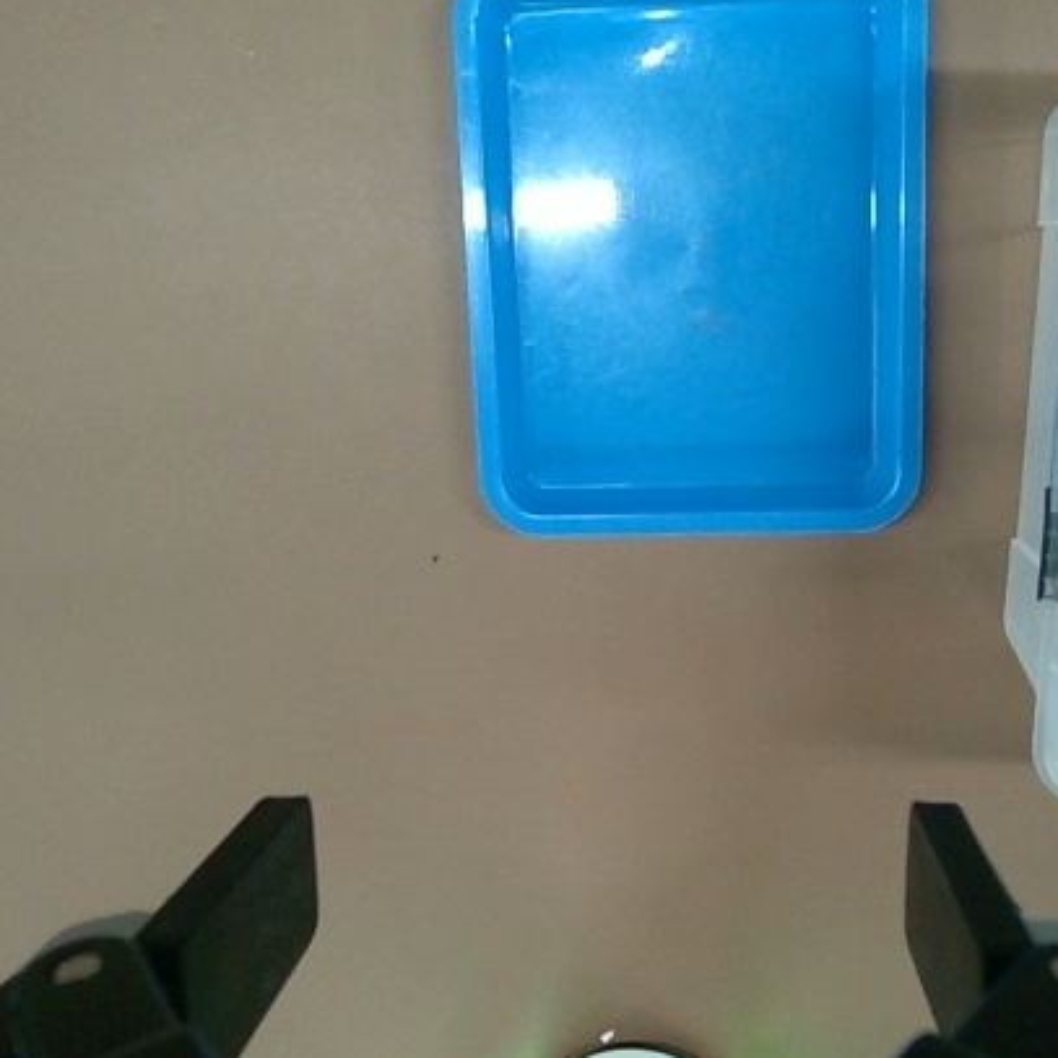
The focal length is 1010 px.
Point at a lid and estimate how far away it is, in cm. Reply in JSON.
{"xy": [692, 120], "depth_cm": 59.1}
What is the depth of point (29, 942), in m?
0.72
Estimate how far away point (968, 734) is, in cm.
65.7
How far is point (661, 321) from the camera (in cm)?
61.4
